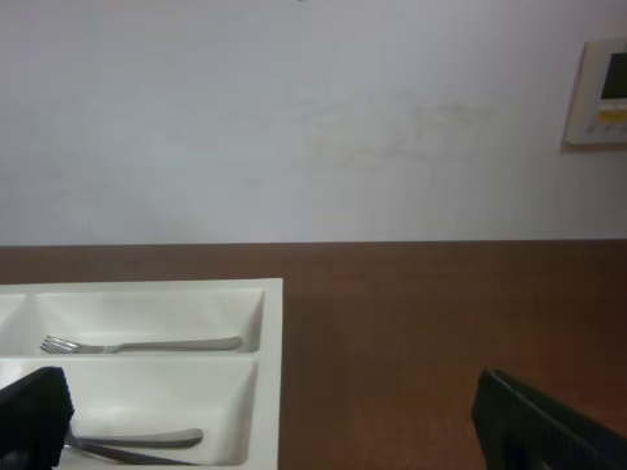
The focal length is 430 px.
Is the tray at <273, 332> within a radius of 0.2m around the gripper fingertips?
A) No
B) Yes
A) No
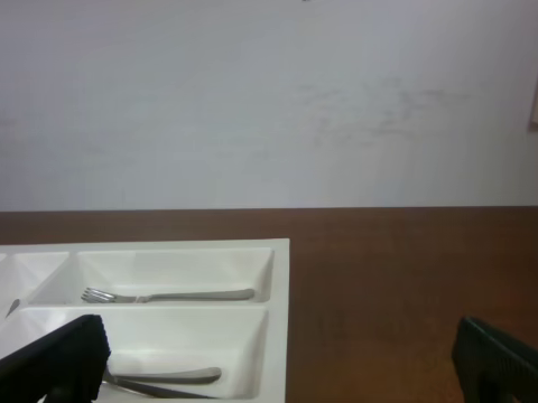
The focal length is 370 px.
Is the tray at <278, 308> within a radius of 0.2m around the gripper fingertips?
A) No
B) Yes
A) No
